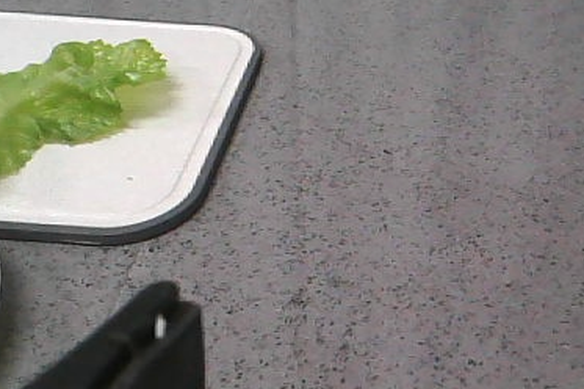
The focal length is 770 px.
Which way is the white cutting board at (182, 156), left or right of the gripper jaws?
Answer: left
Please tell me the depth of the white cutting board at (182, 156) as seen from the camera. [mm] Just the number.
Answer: 452
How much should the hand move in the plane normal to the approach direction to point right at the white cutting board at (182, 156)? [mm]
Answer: left: 121; down: 107
